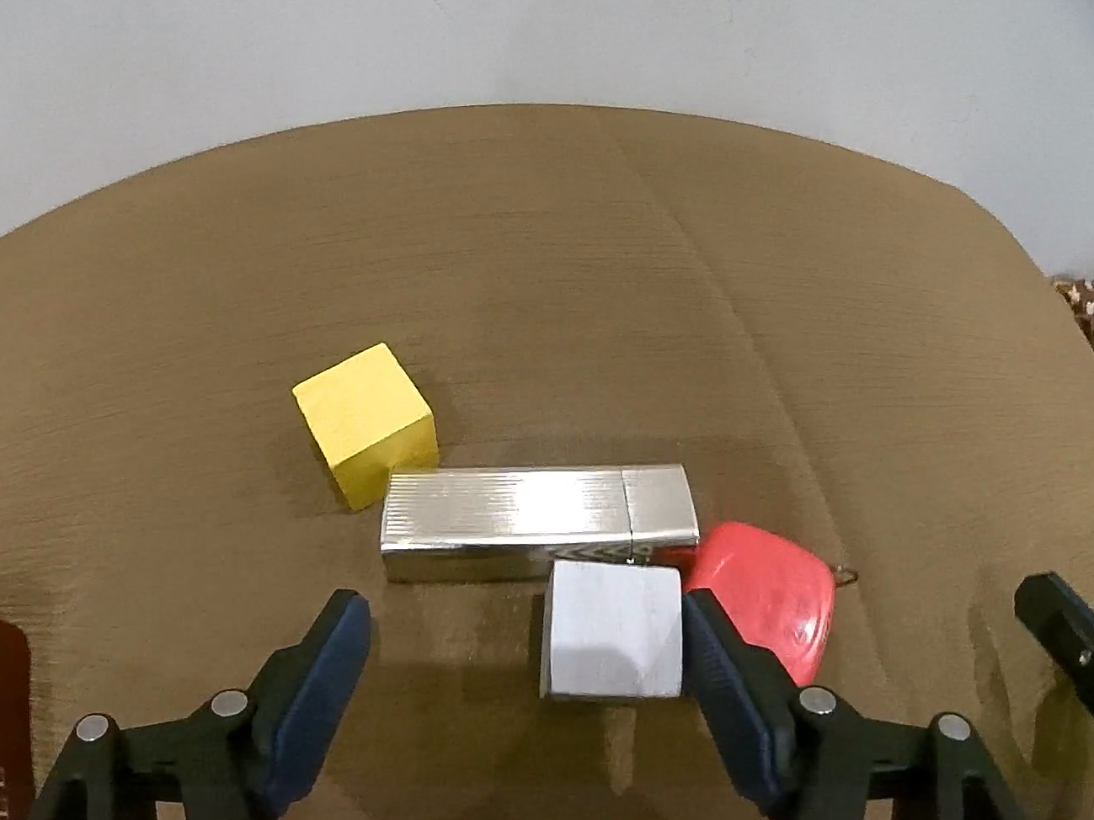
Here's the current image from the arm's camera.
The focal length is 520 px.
Q: If your eyes travel up the frame, which of the yellow cube near 367,416 or the white cube near 611,620 is the final one they meet?
A: the yellow cube
Q: Is it untrue that the yellow cube near 367,416 is not right of the white cube near 611,620?
A: no
Q: If the white cube near 611,620 tows the yellow cube near 367,416 behind it, which way is the pair heading in the image, right or left?
A: right
